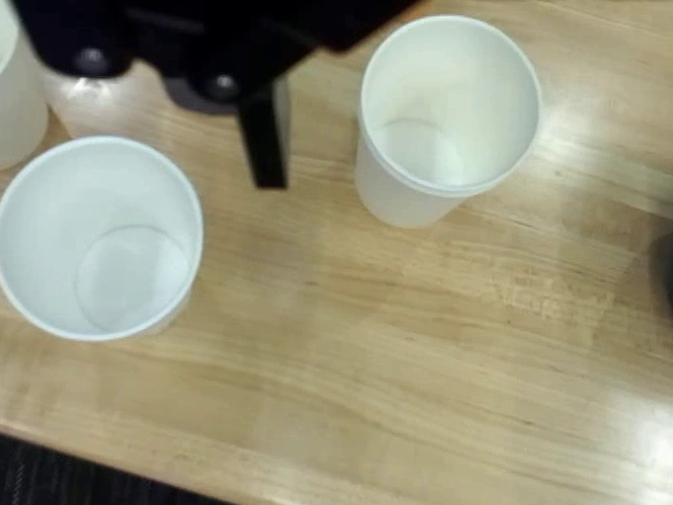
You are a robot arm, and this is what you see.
What's the 3D distance the surface at <138, 236> to the surface at <356, 189>, in cm? No need to be exact. Answer: From the surface at <138, 236> to the surface at <356, 189> it is 12 cm.
How much distance separates the camera from the surface at <356, 189>, in cm? No need to be exact. Answer: The surface at <356, 189> appears at a camera distance of 40 cm.
Depth to the surface at <138, 236>, please. Measure in cm. No need to be exact. Answer: From the lens, the surface at <138, 236> is about 37 cm away.
Estimate depth: the surface at <346, 124>. Measure in cm. No need to be exact. Answer: The distance between the lens and the surface at <346, 124> is 41 cm.
Say how far the surface at <671, 297> is from the surface at <346, 124>. Measure in cm. No need to be exact. Answer: The segment joining the surface at <671, 297> and the surface at <346, 124> has a length of 20 cm.
Find the distance between the surface at <671, 297> and the camera. Measure in cm. No need to be exact. Answer: The depth of the surface at <671, 297> is 40 cm.
